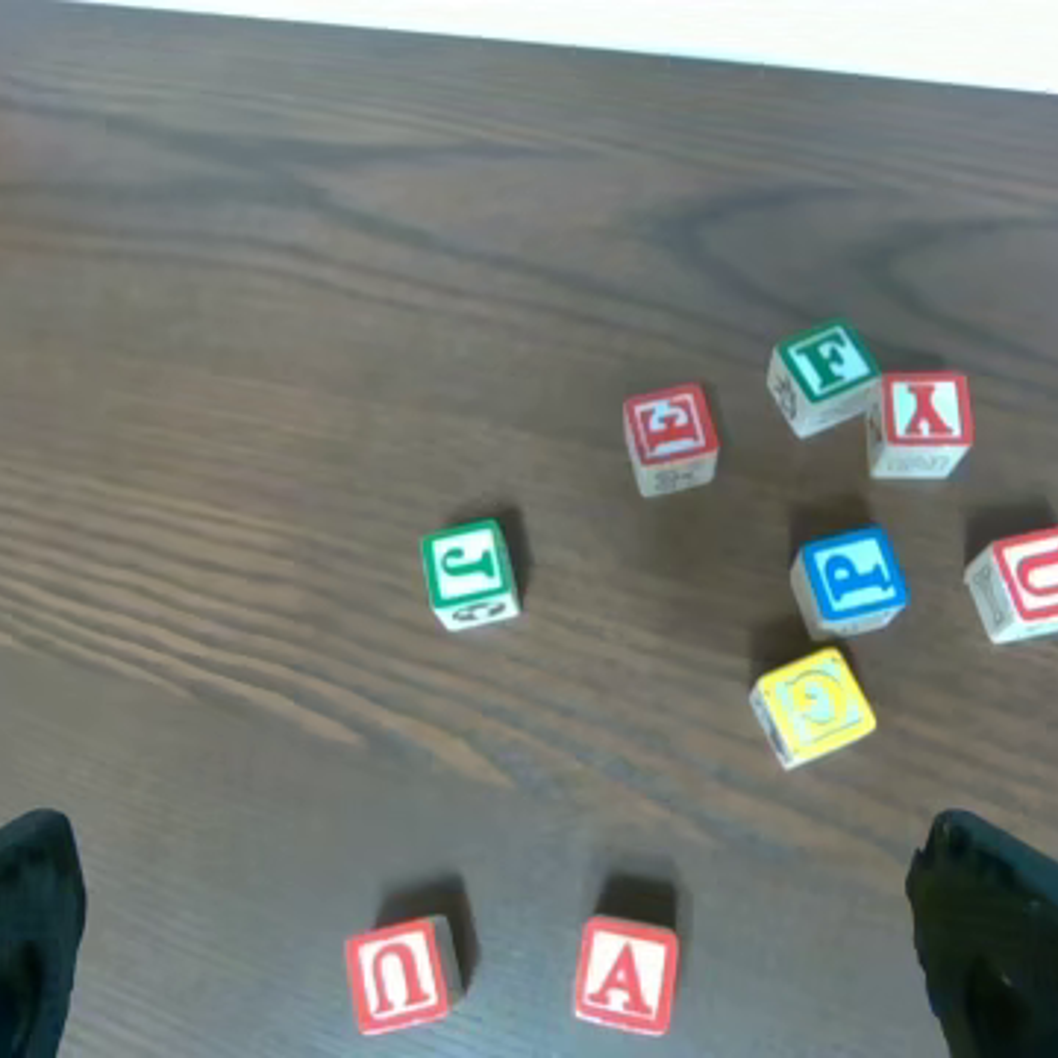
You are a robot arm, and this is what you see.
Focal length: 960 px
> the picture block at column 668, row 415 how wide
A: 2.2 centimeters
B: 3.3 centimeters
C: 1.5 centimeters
B
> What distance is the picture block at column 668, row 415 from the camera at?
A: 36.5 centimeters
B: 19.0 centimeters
A
